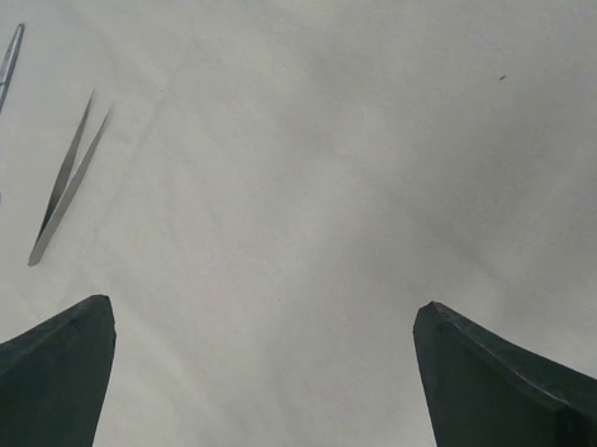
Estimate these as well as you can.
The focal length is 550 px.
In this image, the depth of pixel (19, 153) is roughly 37.5 cm.
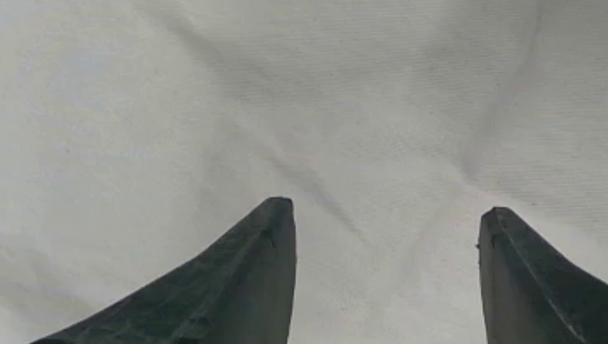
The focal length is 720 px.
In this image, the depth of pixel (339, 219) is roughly 24.0 cm.
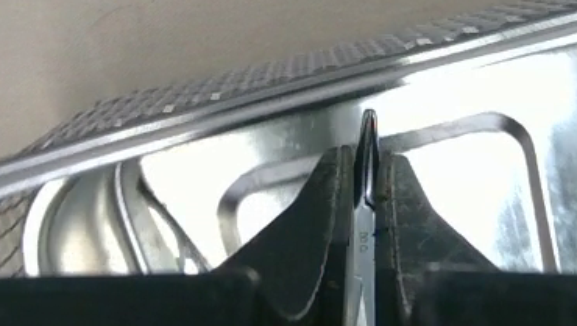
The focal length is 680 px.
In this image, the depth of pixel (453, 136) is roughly 19.0 cm.
